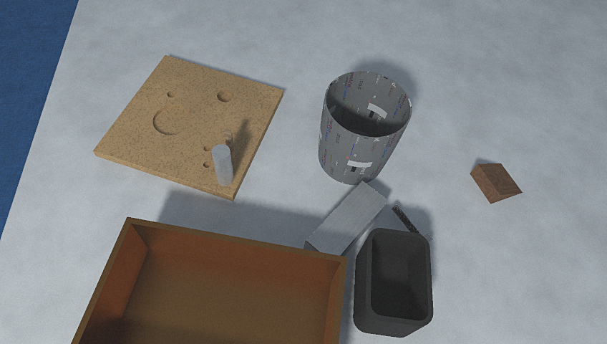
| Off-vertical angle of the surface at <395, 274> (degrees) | 90 |
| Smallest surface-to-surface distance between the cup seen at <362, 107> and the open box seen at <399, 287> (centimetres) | 7.1 |
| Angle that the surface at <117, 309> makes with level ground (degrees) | 90 |
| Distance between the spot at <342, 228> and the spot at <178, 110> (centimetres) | 24.2 |
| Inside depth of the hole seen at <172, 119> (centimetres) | 0.5 |
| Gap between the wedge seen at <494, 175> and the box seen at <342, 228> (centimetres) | 12.1 |
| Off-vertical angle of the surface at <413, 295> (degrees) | 0 |
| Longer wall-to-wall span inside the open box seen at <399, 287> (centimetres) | 7.2 |
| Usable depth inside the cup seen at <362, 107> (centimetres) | 8.8 |
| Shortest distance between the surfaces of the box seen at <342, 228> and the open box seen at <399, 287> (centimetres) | 0.8 |
